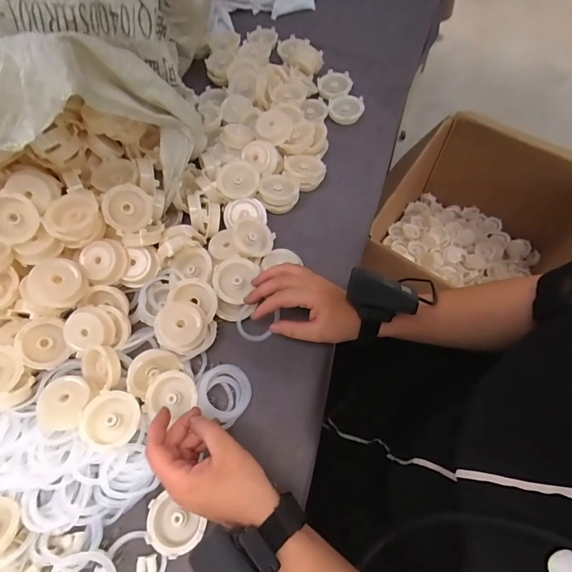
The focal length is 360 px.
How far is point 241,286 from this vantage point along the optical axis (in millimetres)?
425

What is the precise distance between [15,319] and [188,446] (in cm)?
25.2

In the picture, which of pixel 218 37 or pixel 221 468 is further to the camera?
pixel 218 37

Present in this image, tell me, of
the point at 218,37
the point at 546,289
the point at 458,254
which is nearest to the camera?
the point at 546,289

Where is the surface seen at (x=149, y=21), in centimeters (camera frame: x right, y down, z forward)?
(-15.6, -30.3, 41.7)

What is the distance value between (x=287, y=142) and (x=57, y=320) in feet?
1.184

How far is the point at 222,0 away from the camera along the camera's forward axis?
0.719 metres

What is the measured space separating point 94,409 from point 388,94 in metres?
0.603

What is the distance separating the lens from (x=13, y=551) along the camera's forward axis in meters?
0.325

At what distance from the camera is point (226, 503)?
0.922ft

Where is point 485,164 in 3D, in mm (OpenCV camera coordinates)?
(578, -352, 1052)

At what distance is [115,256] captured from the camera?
414mm

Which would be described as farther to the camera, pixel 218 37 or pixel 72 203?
pixel 218 37

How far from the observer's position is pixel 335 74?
0.585 meters

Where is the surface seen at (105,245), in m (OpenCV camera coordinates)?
(-0.203, -0.045, 0.410)

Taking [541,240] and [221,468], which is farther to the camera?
[541,240]

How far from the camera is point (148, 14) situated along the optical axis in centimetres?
41.2

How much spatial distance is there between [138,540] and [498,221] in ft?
4.037

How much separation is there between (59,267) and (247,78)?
403 millimetres

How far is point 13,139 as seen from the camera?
1.126 feet

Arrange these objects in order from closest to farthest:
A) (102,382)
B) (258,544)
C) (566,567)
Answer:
(566,567)
(258,544)
(102,382)

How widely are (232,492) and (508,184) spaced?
1.160 meters

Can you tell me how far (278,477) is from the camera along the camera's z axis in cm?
35.8
